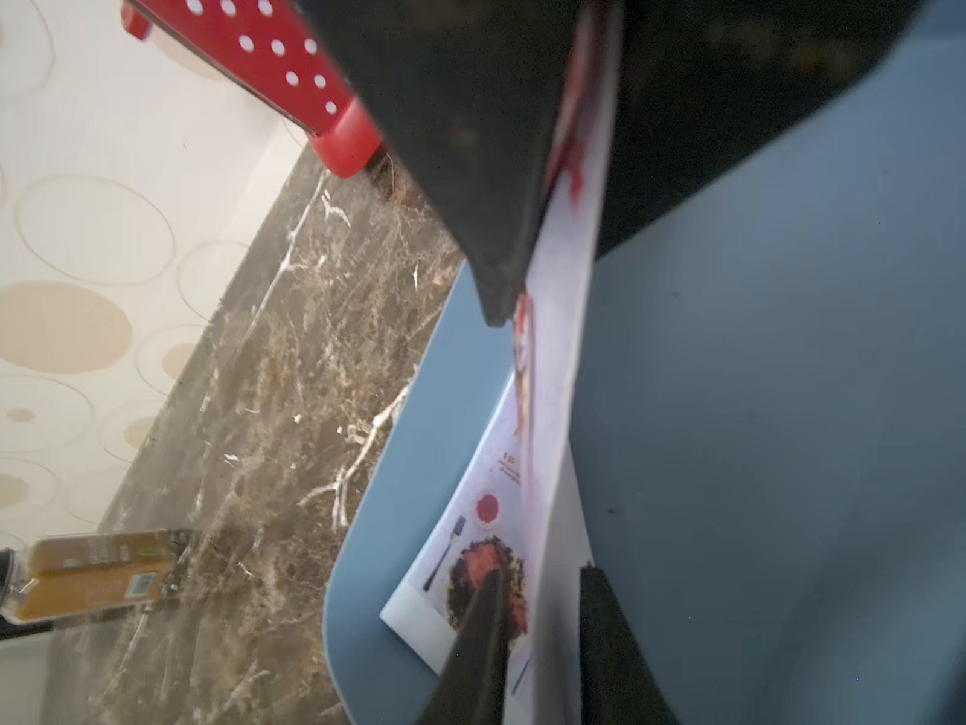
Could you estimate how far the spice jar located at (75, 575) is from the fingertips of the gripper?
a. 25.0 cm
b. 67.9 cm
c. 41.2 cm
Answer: c
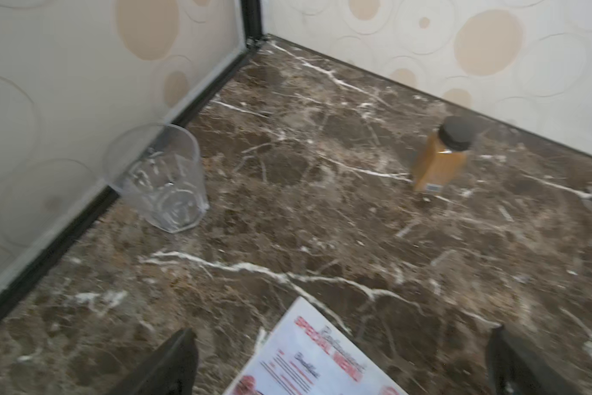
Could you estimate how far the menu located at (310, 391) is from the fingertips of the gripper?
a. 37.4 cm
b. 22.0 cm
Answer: b
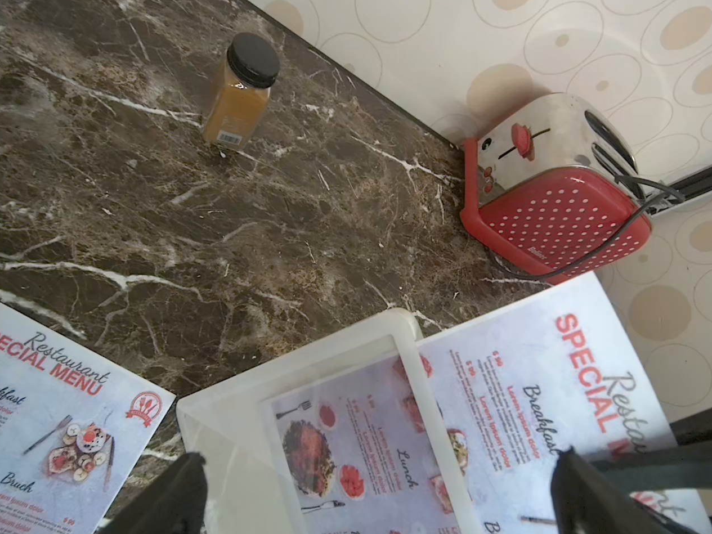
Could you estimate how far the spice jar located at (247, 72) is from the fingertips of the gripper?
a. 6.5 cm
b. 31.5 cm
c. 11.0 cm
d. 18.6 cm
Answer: b
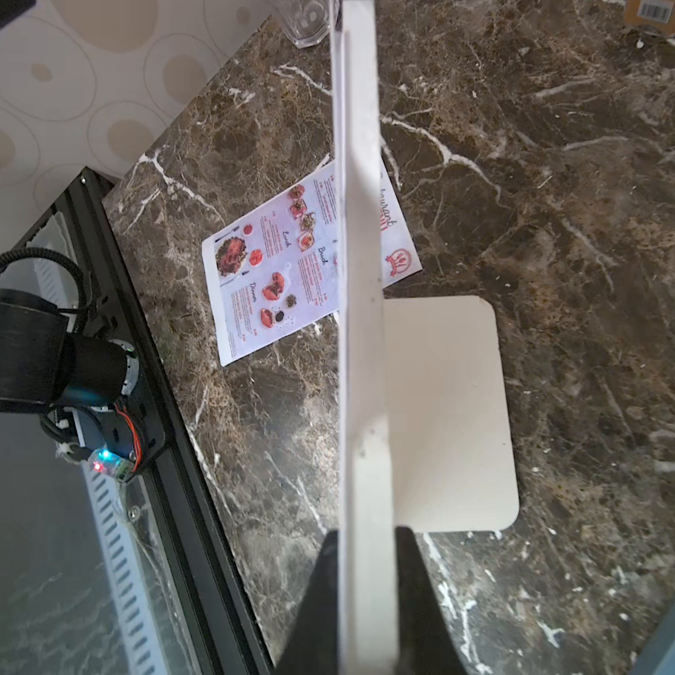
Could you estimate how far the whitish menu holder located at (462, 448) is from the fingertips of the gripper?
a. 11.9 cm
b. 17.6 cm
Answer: b
